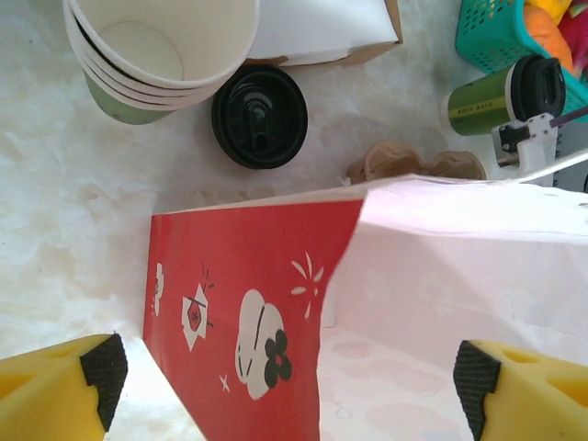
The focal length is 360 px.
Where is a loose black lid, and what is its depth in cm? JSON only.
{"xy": [259, 114], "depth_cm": 33.4}
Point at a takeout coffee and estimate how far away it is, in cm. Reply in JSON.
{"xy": [482, 102], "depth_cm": 43.3}
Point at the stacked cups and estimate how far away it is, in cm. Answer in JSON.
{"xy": [157, 55], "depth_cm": 25.8}
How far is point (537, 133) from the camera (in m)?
0.312
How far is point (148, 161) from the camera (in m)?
0.307
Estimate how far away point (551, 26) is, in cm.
46.4
